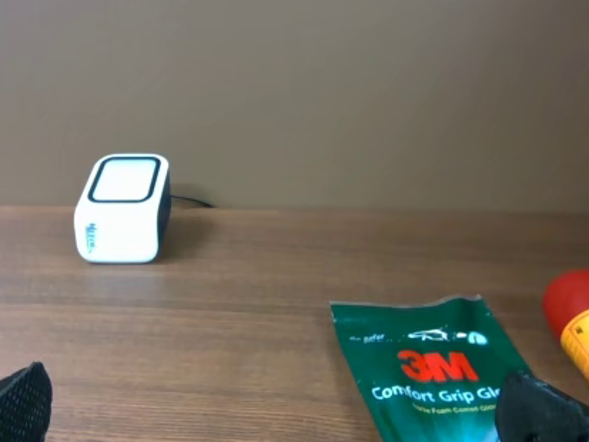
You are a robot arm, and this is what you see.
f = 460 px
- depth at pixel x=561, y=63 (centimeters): 56.5
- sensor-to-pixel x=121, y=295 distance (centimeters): 44.6
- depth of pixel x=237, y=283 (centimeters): 47.2
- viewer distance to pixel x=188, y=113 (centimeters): 58.6
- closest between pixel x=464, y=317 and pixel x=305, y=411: pixel x=305, y=411
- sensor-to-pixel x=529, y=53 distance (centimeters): 55.9
